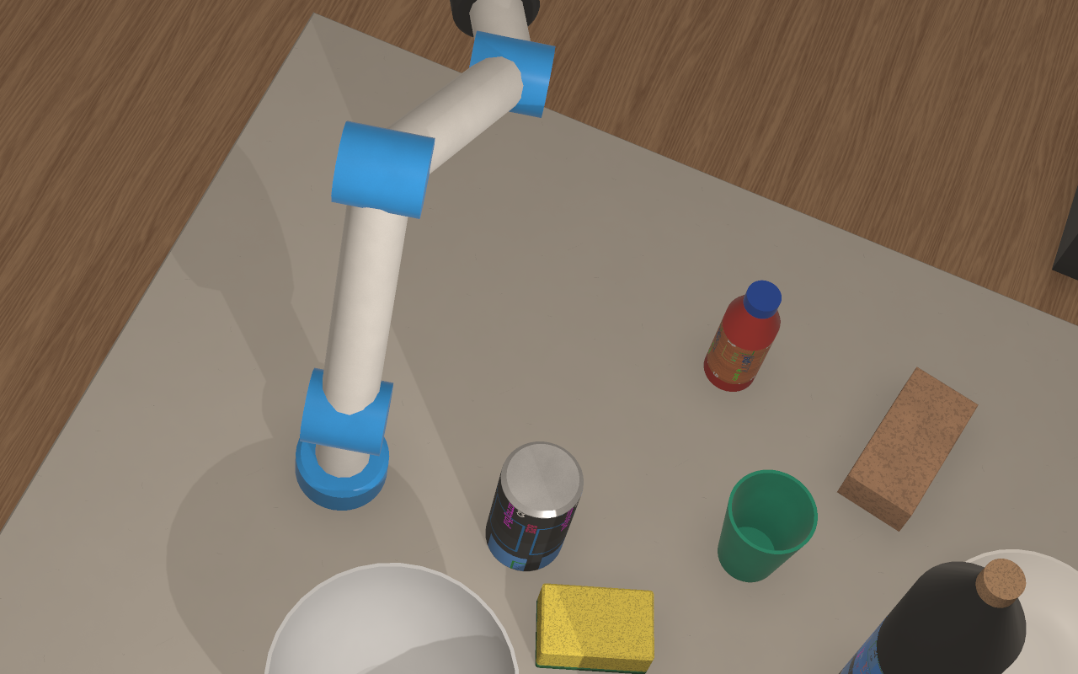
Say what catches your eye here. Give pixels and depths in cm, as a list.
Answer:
- cup (765, 523): 161.8 cm
- box (908, 449): 164.8 cm

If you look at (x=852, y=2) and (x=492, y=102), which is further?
(x=852, y=2)

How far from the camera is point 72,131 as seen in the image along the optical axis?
2555 mm

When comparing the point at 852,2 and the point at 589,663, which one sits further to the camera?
the point at 852,2

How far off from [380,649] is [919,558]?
47.3 centimetres

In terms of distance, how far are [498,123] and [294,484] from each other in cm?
41.8

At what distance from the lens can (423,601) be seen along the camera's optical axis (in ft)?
4.987

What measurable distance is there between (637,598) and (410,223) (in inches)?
16.41

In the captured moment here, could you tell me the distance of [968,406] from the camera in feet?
5.499

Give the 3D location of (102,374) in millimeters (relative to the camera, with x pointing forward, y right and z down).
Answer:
(1622, -373, 32)

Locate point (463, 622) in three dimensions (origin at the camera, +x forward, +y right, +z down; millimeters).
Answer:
(1514, -60, 227)

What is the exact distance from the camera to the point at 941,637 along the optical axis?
133.7 centimetres

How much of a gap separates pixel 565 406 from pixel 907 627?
1.363ft

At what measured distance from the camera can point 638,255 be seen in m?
1.751

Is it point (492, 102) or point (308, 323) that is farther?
point (308, 323)

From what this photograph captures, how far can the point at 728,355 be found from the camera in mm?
1646

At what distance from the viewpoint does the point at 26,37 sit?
8.588 ft

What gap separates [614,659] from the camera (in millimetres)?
1526
